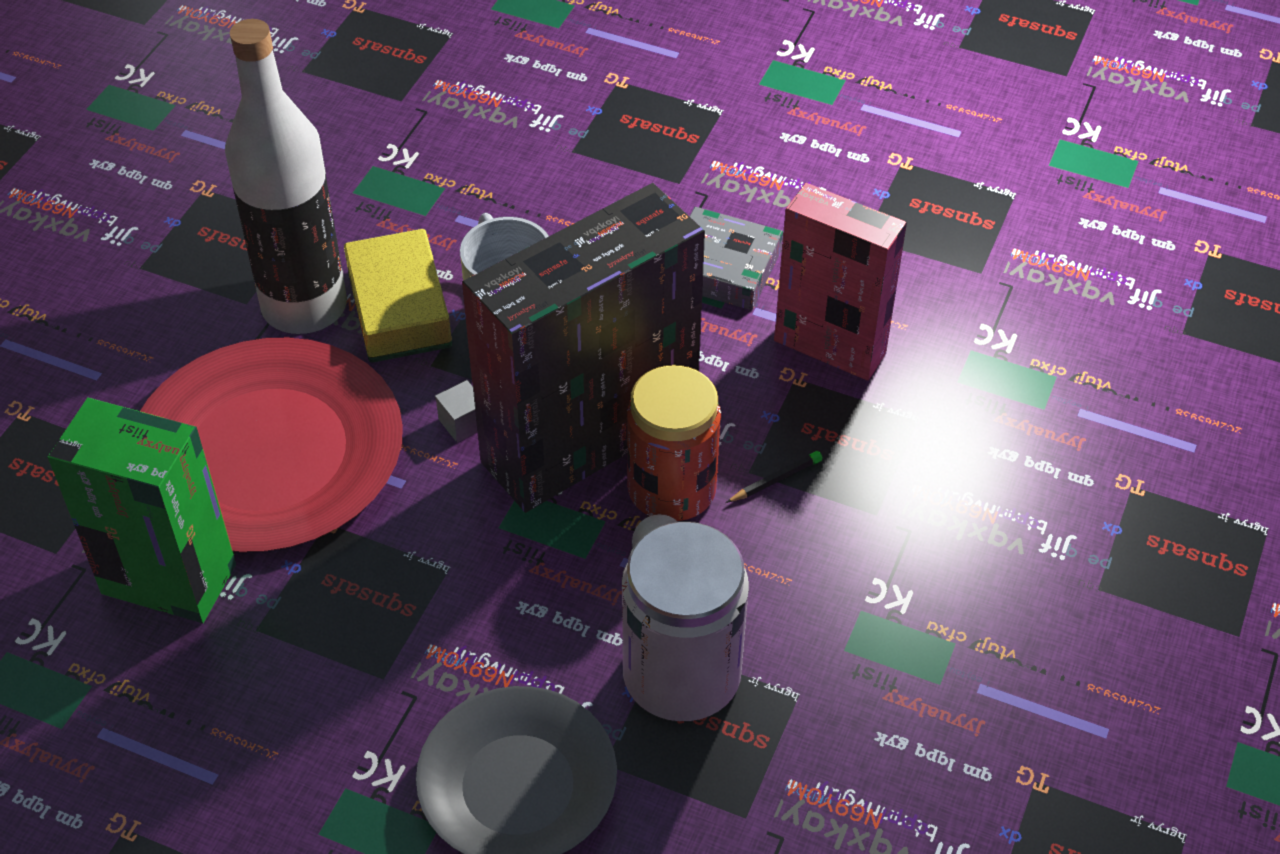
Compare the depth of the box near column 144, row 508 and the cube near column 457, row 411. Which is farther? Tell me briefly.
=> The cube.
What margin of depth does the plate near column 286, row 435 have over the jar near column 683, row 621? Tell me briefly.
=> Roughly 0.27m farther from the camera.
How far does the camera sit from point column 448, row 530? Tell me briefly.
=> 1.50m from the camera.
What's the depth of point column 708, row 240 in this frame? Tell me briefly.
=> 1.67m from the camera.
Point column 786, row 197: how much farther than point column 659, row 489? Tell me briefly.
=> Around 0.27m, I think.
